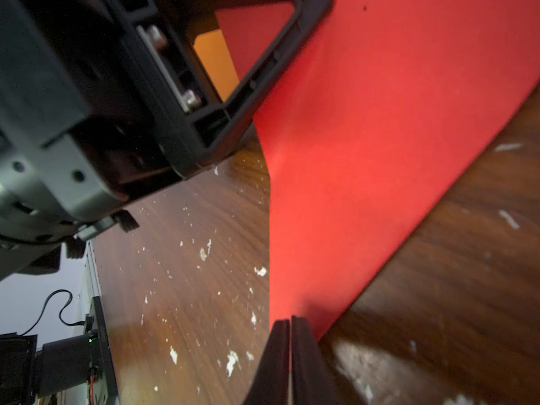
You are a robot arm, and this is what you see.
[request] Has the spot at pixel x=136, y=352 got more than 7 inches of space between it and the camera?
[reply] Yep
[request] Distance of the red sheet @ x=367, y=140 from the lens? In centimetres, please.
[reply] It's 8.6 centimetres away.
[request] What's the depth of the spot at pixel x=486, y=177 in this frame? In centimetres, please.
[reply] Estimated at 6.2 centimetres.
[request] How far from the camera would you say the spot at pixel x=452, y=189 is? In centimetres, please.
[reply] About 6.7 centimetres.
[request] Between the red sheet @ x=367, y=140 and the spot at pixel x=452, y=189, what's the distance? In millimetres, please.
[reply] ~32 millimetres
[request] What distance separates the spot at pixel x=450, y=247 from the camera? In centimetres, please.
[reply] Somewhere near 6.6 centimetres.
